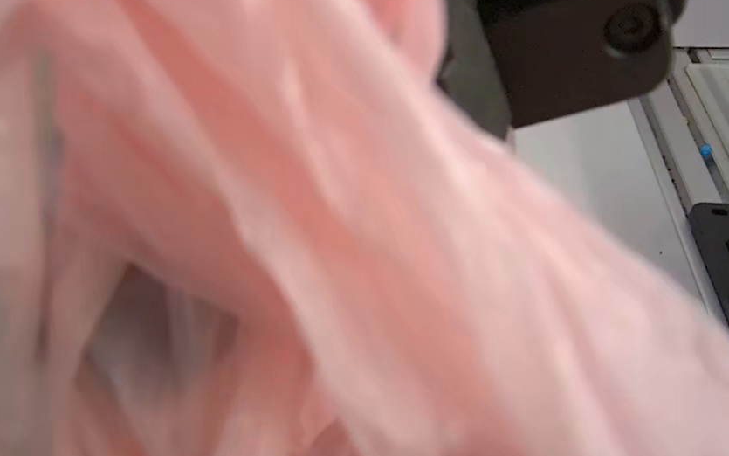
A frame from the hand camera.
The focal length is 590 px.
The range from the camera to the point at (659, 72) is 3.9 in.
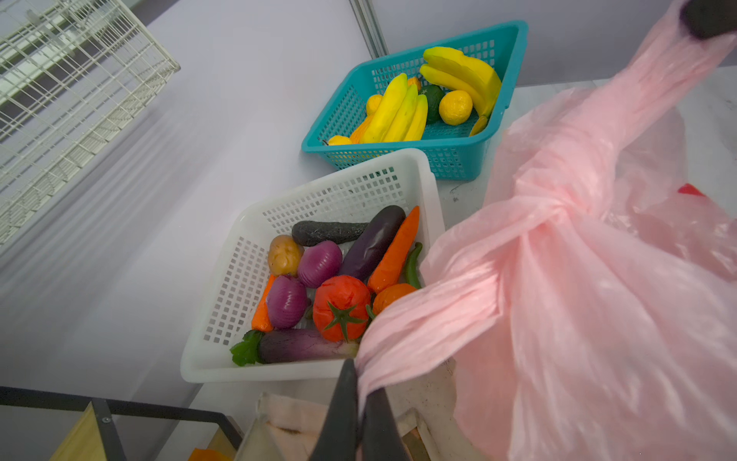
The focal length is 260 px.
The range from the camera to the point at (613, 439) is 2.5 in.
